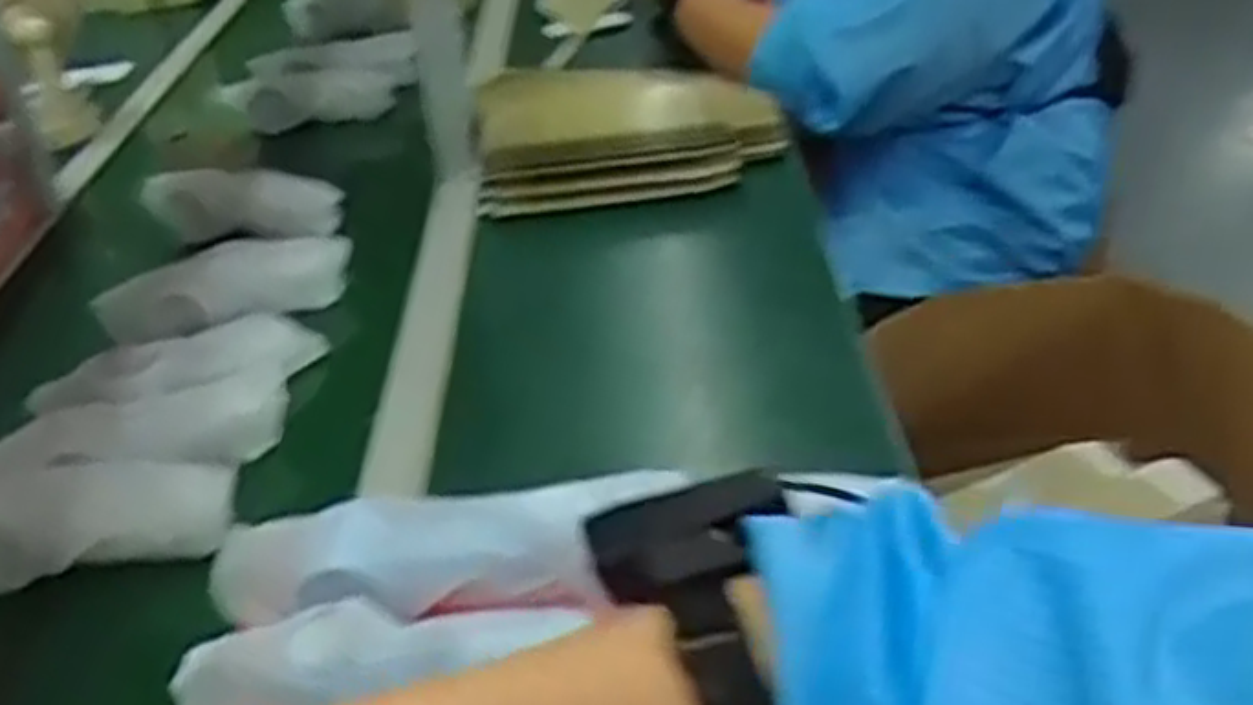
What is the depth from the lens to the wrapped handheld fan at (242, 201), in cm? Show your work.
Edge pixels: (143, 206), (343, 192)
Physical span across the line of sight: about 18.6 cm
Span in pixels = sqrt((343 - 143)^2 + (206 - 192)^2) = 200 px
Focal length: about 1230 px
Distance = focal length * physical span / span in pixels = 1230 * 18.6 / 200 = 114.4 cm
